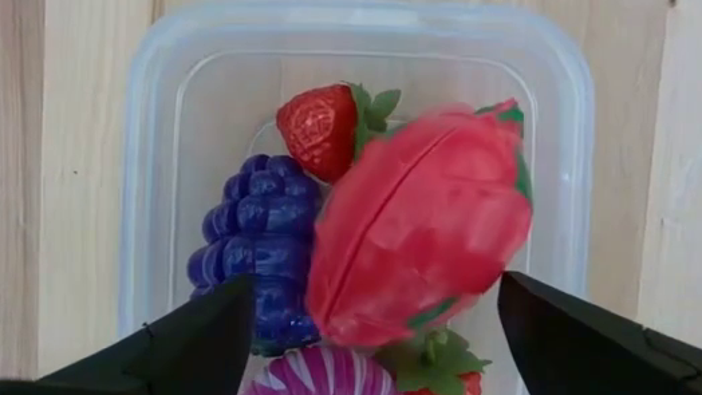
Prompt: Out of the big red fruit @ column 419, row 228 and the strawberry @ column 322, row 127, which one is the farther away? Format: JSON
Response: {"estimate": "strawberry"}

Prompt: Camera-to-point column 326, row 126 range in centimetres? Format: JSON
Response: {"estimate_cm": 13.5}

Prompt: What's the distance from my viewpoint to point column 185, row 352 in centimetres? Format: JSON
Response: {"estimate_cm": 6.6}

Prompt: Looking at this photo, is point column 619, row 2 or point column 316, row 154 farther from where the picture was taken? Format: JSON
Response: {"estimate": "point column 619, row 2"}

